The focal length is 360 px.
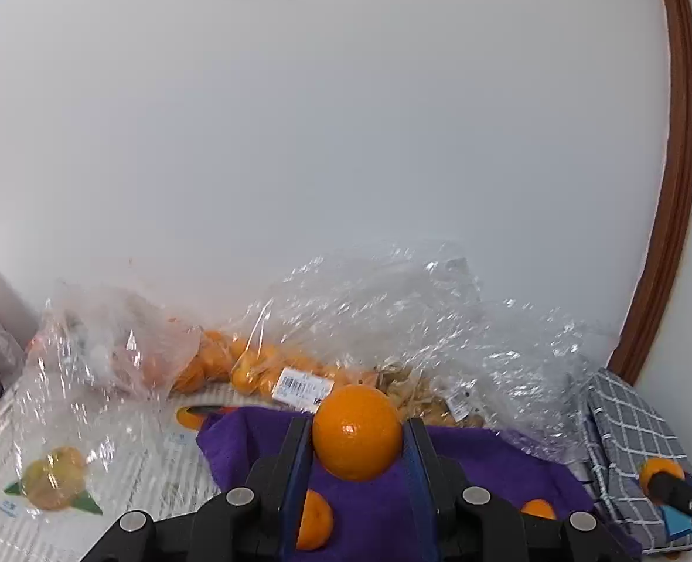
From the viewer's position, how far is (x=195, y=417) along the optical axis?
0.986 feet

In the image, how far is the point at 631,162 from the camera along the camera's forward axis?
0.489 metres

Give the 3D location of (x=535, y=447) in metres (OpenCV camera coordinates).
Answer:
(0.201, 0.169, 0.311)

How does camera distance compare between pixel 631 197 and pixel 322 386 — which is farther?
pixel 631 197

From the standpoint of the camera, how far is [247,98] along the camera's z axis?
0.383 metres

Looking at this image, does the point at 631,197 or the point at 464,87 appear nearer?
the point at 464,87

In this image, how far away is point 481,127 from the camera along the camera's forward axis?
1.440ft

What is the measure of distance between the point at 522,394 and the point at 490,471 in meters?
0.106

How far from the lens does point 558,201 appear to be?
48.8 cm

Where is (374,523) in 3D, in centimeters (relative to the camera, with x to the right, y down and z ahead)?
(2.1, 18.2, 22.7)

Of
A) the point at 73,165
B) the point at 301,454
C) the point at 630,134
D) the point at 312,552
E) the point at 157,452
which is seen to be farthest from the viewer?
the point at 630,134

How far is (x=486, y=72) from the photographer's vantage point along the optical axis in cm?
41.7

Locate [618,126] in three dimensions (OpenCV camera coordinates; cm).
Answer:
(47.8, -30.3, 46.7)

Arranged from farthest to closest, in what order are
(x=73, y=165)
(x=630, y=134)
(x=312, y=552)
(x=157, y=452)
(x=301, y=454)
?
(x=630, y=134) → (x=73, y=165) → (x=157, y=452) → (x=312, y=552) → (x=301, y=454)

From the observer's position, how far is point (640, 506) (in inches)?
9.50

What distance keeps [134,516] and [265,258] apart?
39.1 cm

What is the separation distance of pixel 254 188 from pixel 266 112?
9.6 cm

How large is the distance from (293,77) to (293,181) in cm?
13.5

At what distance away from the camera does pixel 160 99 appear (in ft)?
1.185

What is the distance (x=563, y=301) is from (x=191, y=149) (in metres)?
0.608

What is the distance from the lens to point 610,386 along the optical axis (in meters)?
0.422

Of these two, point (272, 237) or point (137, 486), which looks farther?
point (272, 237)

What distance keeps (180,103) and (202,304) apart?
25.8 cm
